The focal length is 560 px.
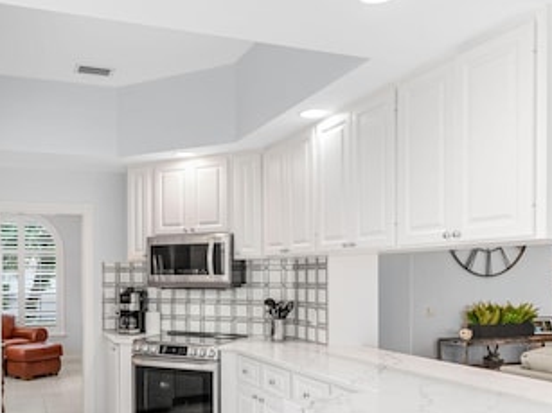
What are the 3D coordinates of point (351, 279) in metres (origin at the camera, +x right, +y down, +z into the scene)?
(0.49, 0.50, 3.86)

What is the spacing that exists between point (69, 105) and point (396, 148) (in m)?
2.62

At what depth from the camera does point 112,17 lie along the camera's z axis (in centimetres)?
215

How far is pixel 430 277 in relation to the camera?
589 centimetres

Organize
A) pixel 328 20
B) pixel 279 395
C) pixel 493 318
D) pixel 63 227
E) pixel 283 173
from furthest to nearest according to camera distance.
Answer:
pixel 63 227
pixel 493 318
pixel 283 173
pixel 279 395
pixel 328 20

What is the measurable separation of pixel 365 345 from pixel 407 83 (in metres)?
1.80

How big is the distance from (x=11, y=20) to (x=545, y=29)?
8.89ft

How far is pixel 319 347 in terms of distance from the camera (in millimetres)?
3854

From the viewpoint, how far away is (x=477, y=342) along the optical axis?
18.5ft

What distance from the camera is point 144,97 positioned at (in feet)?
14.5

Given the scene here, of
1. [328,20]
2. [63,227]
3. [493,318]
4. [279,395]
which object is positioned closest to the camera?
[328,20]

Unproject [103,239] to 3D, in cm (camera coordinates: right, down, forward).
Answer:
(-156, 30, 486)

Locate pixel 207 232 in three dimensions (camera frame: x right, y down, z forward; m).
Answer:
(-0.55, 0.21, 4.36)

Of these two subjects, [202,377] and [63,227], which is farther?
[63,227]

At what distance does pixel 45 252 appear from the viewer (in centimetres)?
812

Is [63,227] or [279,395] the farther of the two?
[63,227]

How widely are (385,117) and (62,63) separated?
2.32 meters

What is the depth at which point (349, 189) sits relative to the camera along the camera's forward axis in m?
3.33

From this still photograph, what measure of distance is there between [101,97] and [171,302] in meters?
1.80

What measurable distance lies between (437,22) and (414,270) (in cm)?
378

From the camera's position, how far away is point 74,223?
27.3 feet

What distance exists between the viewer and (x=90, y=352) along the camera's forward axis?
4.72m

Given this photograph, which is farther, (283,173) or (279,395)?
(283,173)
